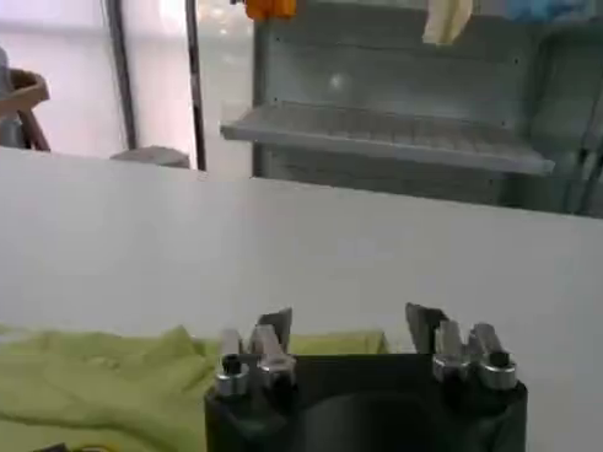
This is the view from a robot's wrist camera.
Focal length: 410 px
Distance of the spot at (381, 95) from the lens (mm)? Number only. 1366
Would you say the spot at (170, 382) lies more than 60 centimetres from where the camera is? nope
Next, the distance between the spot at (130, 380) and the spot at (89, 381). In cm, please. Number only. 2.6
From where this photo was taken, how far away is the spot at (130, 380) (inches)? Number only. 10.3
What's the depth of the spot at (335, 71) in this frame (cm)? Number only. 137.2
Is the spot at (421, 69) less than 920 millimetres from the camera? nope
